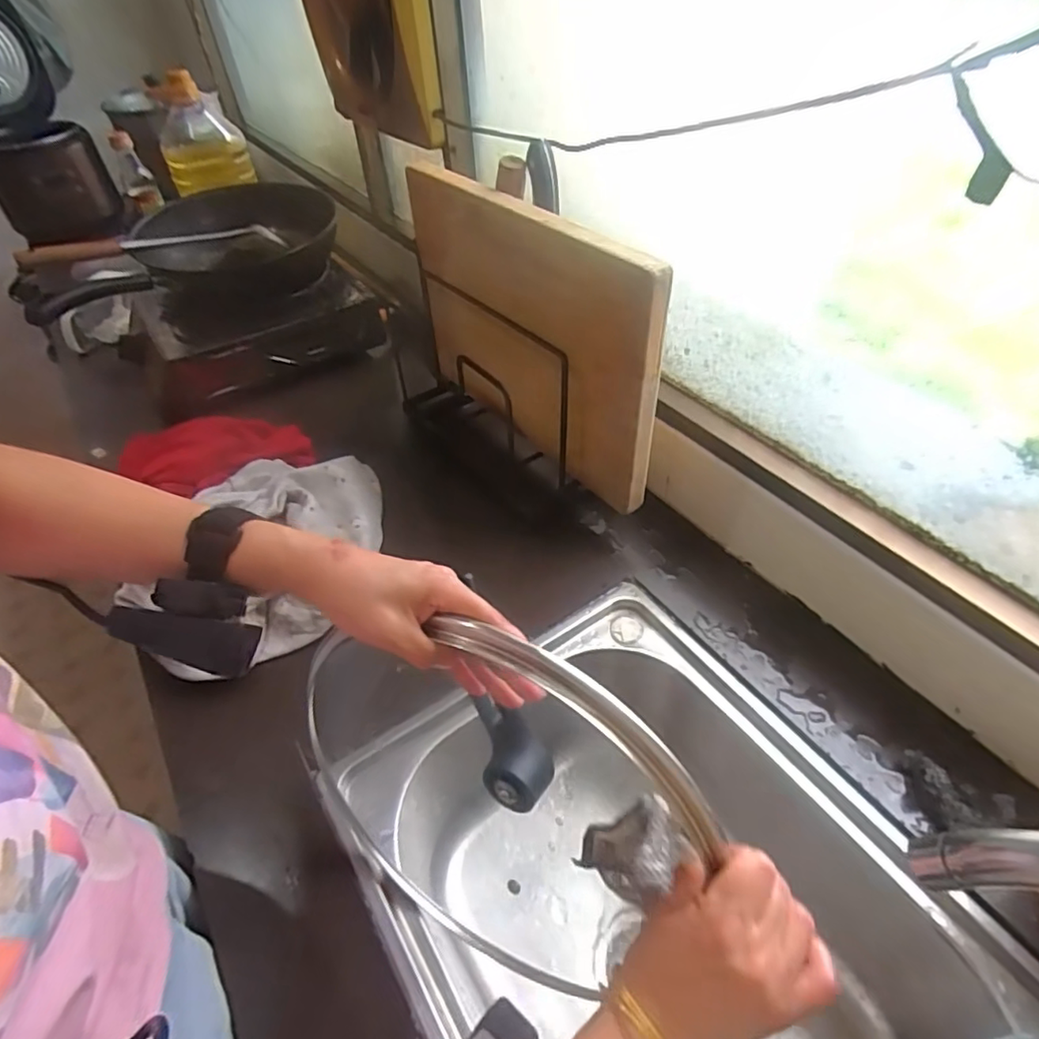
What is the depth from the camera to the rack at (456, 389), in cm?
76.2
